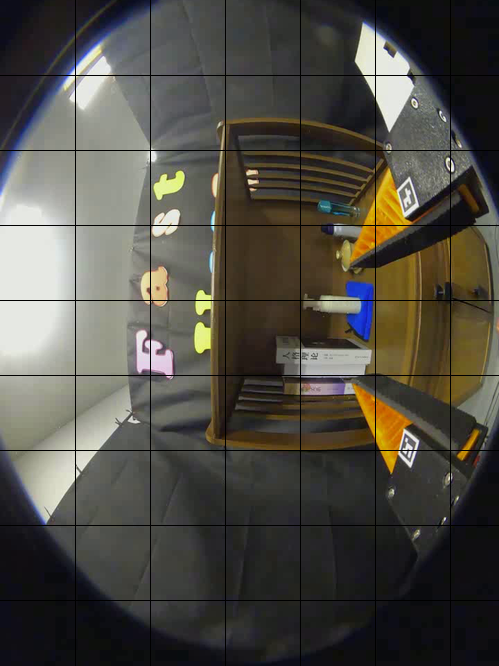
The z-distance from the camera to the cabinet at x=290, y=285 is 634 mm.
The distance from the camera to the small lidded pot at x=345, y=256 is 508 mm.
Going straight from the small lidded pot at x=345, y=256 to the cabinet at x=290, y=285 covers 201 mm.
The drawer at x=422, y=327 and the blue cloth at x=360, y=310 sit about 237 mm from each other.
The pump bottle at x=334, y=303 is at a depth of 524 mm.
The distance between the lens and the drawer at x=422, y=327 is 274 mm.
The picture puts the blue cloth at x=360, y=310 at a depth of 505 mm.
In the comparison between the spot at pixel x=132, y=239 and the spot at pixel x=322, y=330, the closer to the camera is the spot at pixel x=322, y=330.
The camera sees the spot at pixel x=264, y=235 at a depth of 622 mm.
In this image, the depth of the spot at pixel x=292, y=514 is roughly 670 mm.
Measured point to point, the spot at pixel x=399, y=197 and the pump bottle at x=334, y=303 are 497 mm apart.
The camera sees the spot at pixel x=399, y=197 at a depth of 59 mm.
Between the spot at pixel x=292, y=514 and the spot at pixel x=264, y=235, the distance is 1019 mm.
